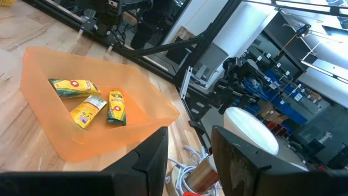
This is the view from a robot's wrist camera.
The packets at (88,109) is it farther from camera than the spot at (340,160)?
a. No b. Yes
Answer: a.
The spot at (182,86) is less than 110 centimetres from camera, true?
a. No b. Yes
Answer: b.
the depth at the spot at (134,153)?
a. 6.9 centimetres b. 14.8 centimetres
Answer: a.
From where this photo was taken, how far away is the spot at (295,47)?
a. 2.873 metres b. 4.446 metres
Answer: b.
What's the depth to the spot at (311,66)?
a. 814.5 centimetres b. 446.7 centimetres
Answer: b.
